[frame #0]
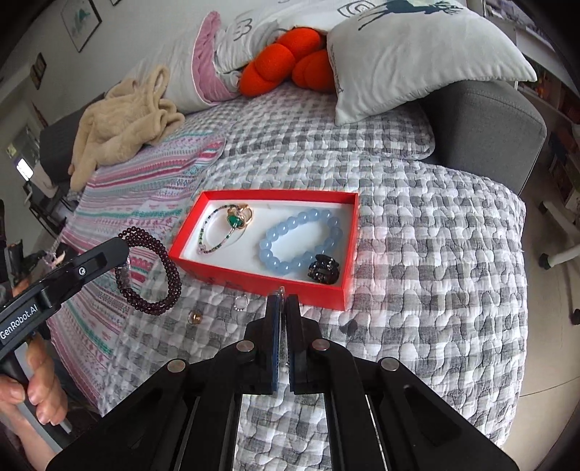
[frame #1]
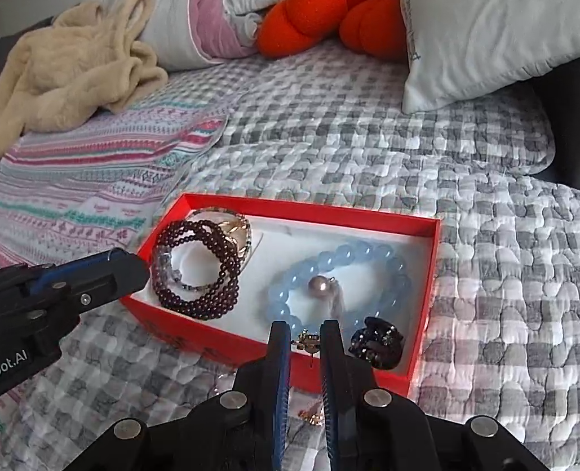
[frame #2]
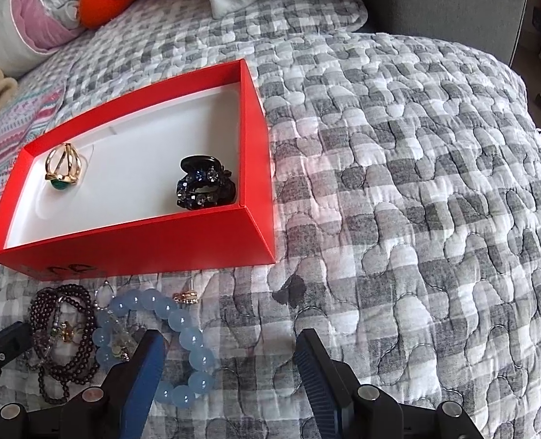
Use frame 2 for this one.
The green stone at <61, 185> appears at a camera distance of 0.154 meters.
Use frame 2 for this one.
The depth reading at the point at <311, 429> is 0.105 meters.
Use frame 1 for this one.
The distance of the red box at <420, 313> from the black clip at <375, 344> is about 0.027 meters.
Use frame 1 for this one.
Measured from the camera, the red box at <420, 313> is 0.150 meters away.
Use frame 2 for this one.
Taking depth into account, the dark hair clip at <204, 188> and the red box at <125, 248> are 0.048 meters apart.
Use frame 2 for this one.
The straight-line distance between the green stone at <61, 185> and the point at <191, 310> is 0.116 meters.
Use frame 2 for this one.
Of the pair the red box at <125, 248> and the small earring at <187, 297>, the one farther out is the small earring.
